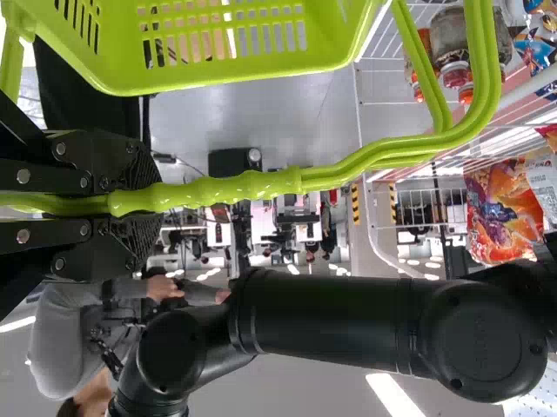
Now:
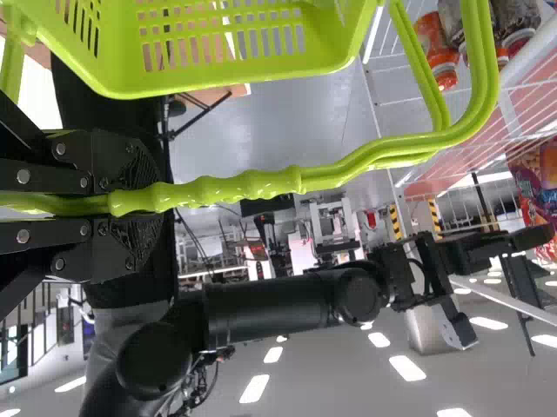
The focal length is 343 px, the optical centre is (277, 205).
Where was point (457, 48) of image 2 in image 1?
[440, 68]
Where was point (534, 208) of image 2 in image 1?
[477, 217]
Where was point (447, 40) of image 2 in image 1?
[433, 59]
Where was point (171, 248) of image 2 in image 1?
hidden
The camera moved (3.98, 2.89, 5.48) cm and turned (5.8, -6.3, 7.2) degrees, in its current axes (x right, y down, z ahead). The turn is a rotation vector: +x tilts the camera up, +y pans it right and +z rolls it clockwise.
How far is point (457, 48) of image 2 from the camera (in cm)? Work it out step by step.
Match in image 1: (440, 68)
Lens distortion: small
Without the rotation = (440, 68) rotated by (-5.8, 6.3, -7.2) degrees = (464, 78)
Shift in y = 78 - 48 = 30 px
Pixels from centre = 78 - 205 = -127 px
Depth = (focal length · move down - pixels from centre · move ahead) / shift = (343 · 2.89 - (-127) · 5.48) / 30 = (991.27 - (-695.96)) / 30 = 1687.23 / 30 = 56.2 cm
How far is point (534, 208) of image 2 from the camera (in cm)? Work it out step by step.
Match in image 1: (477, 217)
Lens distortion: small
Without the rotation = (477, 217) rotated by (-5.8, 6.3, -7.2) degrees = (535, 224)
Shift in y = 224 - 208 = 16 px
Pixels from centre = 224 - 205 = 19 px
Depth = (focal length · move down - pixels from centre · move ahead) / shift = (343 · 2.89 - 19 · 5.48) / 16 = (991.27 - 104.12) / 16 = 887.15 / 16 = 55.4 cm
